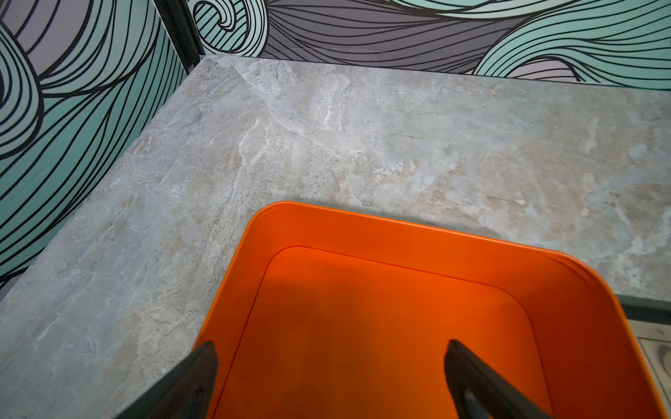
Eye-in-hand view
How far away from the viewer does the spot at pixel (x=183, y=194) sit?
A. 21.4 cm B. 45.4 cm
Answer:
A
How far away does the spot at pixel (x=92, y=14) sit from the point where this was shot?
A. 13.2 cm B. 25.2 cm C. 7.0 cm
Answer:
B
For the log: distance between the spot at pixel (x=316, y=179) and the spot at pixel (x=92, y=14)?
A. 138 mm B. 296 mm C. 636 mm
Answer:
B
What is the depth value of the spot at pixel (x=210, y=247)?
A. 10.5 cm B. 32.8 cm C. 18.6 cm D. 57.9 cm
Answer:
C
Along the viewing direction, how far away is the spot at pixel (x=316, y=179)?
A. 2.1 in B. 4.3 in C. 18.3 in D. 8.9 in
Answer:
D
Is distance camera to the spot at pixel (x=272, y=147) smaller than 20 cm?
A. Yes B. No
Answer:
B
